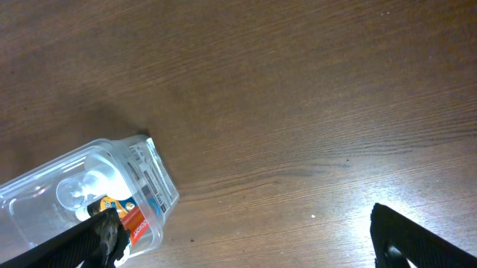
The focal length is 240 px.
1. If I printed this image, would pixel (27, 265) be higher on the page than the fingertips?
No.
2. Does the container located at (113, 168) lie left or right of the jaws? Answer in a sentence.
With the gripper as reference, the container located at (113, 168) sits to the left.
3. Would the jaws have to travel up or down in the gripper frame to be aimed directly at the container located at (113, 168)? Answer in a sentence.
In gripper coordinates, pointing straight at the container located at (113, 168) requires the gripper to move down.
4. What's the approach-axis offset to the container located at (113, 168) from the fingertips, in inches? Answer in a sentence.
In the pointing direction, the distance still to close between the jaws and the container located at (113, 168) is 5.3 inches.
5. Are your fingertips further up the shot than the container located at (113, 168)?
No.
